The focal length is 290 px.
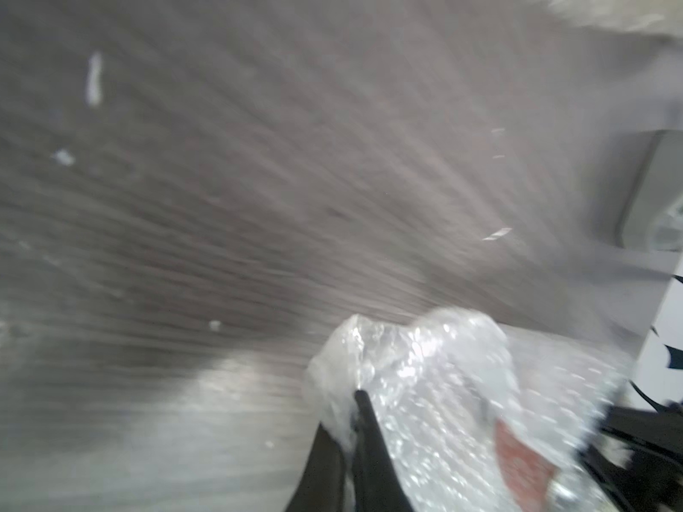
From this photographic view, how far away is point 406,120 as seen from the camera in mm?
112

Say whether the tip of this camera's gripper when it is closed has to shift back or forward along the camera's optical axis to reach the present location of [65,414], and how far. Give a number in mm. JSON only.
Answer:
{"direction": "back", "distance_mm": 21}

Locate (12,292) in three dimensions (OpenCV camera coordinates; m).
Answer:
(-0.074, 0.008, 0.064)

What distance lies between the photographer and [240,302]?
0.094 m

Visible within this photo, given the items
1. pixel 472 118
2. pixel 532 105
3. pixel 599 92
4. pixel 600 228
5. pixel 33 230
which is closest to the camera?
pixel 33 230

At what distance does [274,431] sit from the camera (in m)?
0.117

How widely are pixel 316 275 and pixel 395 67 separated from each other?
77 millimetres

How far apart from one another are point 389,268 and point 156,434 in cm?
9.9

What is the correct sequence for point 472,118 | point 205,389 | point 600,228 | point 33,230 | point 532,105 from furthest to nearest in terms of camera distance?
1. point 600,228
2. point 532,105
3. point 472,118
4. point 205,389
5. point 33,230

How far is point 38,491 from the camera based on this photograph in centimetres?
7.7

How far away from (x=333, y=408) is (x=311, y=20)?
10.7cm

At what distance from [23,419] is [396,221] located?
0.126 metres

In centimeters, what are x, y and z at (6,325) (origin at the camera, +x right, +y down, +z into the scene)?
(-7.6, 1.5, 6.5)

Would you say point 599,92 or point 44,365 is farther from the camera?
point 599,92

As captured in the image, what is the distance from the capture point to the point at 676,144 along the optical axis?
0.933 feet

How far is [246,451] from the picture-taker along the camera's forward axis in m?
0.111

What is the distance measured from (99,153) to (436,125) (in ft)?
0.379

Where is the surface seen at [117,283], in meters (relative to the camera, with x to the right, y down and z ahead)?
(-0.058, 0.007, 0.074)

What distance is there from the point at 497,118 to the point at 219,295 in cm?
14.9

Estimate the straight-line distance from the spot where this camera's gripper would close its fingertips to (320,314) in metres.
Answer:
0.033

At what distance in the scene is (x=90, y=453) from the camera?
0.081 m

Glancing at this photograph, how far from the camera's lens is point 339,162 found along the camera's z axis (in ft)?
0.330

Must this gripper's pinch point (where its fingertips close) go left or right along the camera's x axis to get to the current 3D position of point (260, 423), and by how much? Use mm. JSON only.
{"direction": "left", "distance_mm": 31}

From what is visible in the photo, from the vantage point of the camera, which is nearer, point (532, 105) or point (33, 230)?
point (33, 230)

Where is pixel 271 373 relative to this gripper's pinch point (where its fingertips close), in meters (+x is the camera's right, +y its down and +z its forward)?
(-0.026, -0.007, 0.012)

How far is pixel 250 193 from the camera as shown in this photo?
87 millimetres

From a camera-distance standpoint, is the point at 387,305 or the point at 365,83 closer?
the point at 365,83
